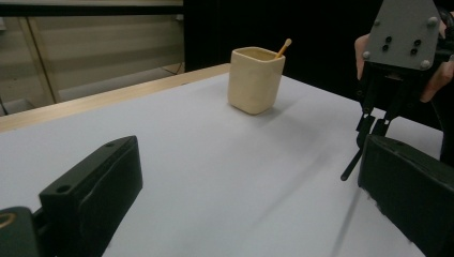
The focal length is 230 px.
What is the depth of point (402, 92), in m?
0.254
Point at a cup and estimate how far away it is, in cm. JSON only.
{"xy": [256, 66], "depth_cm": 40.3}
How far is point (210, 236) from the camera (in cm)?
23.6
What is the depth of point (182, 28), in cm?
177.0
